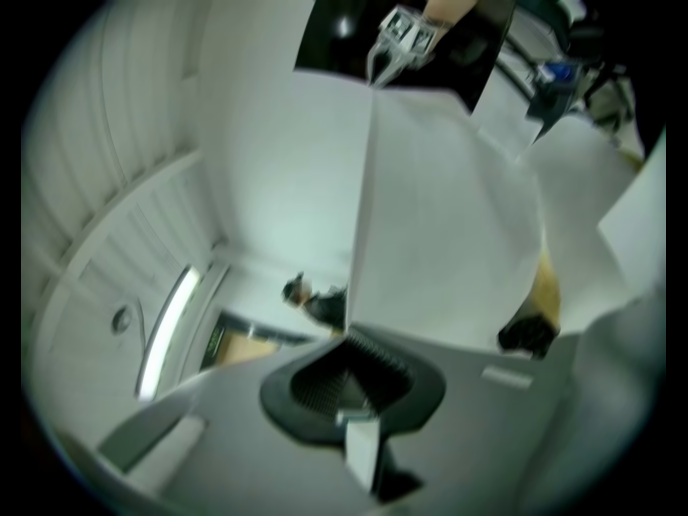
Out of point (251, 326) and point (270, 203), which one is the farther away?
point (251, 326)
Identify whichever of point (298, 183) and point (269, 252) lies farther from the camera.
point (269, 252)
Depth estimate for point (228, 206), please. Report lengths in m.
1.39
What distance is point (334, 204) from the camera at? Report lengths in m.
1.29
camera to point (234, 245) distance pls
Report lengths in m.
1.89
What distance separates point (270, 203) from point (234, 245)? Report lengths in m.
1.10
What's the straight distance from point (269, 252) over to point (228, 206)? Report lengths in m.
0.77
